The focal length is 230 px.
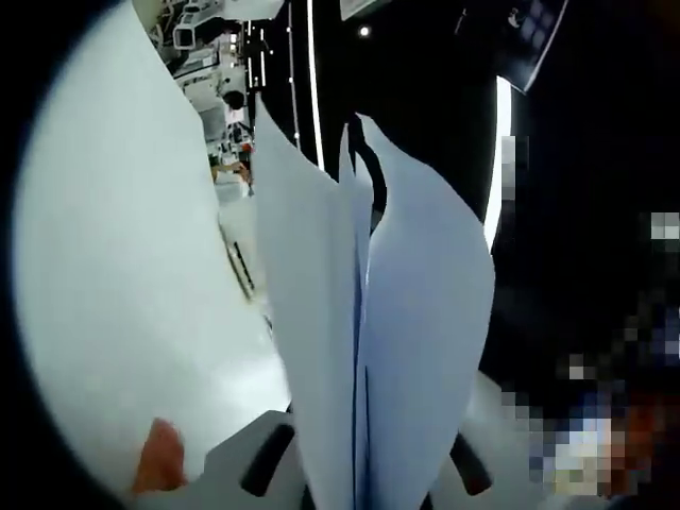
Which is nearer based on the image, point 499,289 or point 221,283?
point 221,283

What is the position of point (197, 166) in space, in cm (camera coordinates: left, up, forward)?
(40.8, 22.9, 42.2)

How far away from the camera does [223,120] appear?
1.594 meters

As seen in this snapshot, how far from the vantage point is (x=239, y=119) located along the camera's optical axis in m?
2.332

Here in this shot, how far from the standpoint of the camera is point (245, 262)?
2.655ft

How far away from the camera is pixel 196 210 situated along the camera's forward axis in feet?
1.080

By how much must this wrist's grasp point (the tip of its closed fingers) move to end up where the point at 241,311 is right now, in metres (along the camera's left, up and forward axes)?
(0.291, -0.088, 0.372)

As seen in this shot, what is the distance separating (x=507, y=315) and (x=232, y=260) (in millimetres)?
2719

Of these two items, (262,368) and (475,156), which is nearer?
(262,368)

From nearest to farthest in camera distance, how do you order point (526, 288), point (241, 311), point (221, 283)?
1. point (221, 283)
2. point (241, 311)
3. point (526, 288)

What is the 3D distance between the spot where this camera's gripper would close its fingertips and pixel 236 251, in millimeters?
783

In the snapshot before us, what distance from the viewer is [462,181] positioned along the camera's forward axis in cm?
218.1

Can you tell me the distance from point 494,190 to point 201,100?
2.931 meters

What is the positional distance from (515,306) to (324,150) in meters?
4.143

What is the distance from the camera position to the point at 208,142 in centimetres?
170.4

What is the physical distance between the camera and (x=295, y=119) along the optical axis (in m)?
4.619

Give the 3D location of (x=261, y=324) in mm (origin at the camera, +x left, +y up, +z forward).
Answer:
(413, -291, 866)

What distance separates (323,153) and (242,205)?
387.8 centimetres

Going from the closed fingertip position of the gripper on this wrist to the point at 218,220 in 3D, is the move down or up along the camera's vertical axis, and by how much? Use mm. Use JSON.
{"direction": "up", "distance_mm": 178}

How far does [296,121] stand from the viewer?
4.615 meters

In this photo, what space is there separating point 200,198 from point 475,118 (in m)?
2.393

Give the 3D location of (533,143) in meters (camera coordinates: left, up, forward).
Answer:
(-1.563, 1.004, 1.333)

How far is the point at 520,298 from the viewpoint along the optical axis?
1.963 meters

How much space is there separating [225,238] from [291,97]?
17.806 feet

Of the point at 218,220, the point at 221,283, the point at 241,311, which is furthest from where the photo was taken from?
the point at 218,220

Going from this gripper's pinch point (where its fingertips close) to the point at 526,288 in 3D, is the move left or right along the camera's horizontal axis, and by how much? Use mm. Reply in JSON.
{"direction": "right", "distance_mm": 1795}

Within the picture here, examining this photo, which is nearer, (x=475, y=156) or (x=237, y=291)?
(x=237, y=291)
